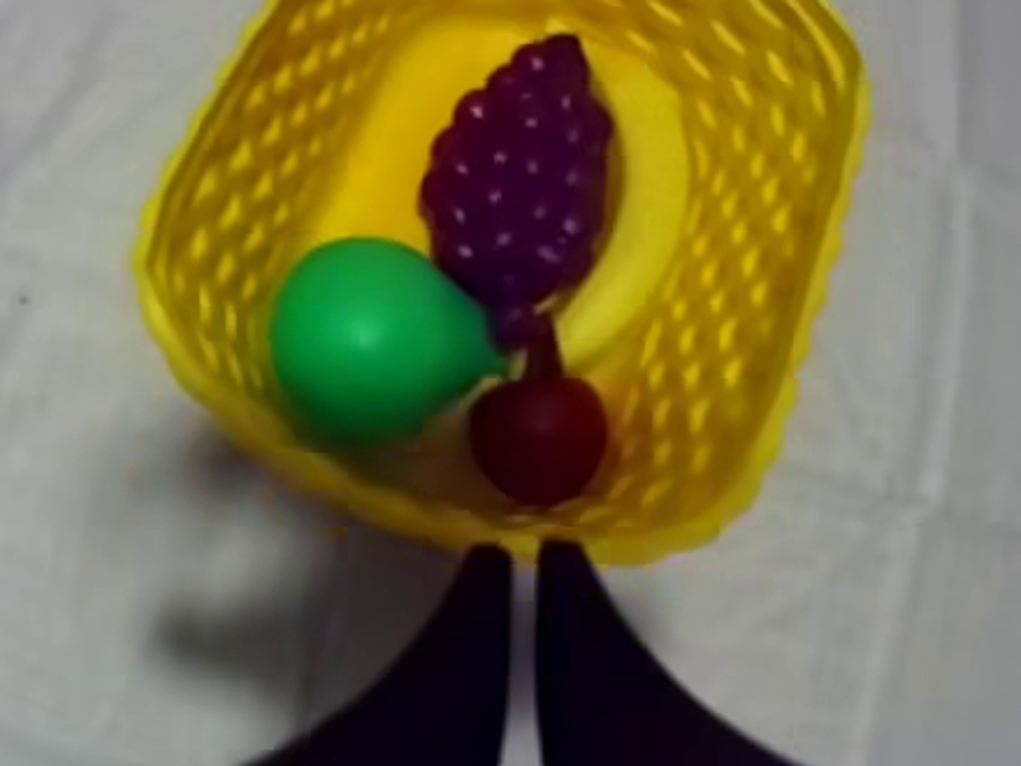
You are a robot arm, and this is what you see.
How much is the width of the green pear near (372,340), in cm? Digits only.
6.5
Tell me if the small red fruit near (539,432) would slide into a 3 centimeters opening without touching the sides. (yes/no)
no
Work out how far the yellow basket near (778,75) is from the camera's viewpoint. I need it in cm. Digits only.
29.9
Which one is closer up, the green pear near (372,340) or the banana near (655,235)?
green pear
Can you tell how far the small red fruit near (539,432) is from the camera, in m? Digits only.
0.287
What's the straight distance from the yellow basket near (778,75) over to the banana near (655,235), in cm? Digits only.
7.3
